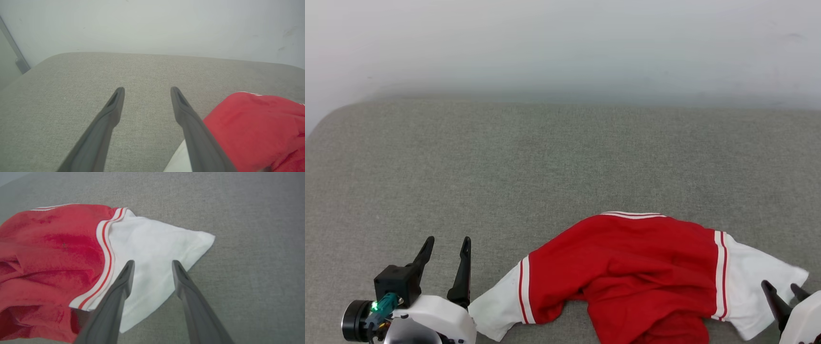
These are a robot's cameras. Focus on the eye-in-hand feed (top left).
### What depth would a depth sensor at the camera report for the spot at (127, 83) (centimetres)? Format: JSON
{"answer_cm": 28.7}

### Depth of the spot at (175, 73) from the viewer (centimetres)? Format: JSON
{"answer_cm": 33.4}

### Check which of the spot at (192, 112) and the spot at (256, 82) is farther from the camera. Format: JSON
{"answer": "spot at (256, 82)"}

### quick q: the spot at (157, 61) farther from cam than the spot at (48, 13)? Format: JSON
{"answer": false}

### Range to the spot at (249, 47) (centimetres)? Format: JSON
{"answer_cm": 60.2}

### Could you tell me how far apart the spot at (157, 61) and the spot at (127, 83) really are (centimetres)? Format: JSON
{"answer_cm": 15.1}

